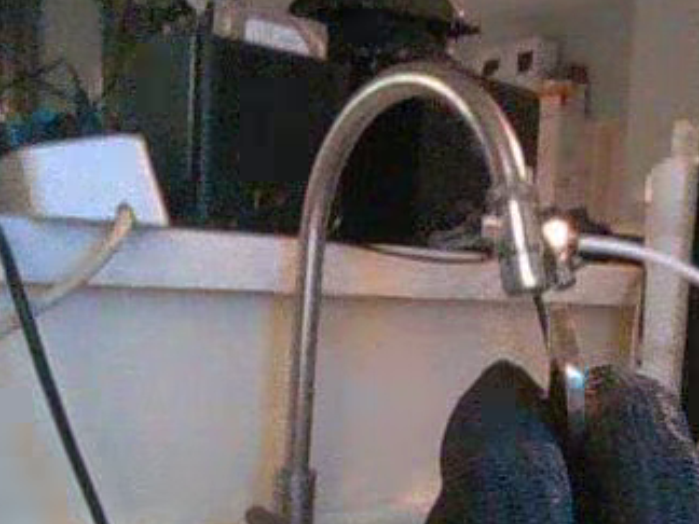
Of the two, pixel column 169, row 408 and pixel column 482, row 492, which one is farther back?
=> pixel column 169, row 408
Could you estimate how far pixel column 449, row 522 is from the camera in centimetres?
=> around 6.8cm
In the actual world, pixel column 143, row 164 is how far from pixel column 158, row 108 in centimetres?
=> around 22.1cm
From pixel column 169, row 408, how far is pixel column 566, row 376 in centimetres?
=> around 49.6cm
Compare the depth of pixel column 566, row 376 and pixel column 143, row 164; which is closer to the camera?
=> pixel column 566, row 376
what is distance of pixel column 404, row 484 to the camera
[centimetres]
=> around 66.6cm
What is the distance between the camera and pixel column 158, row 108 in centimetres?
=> around 71.5cm
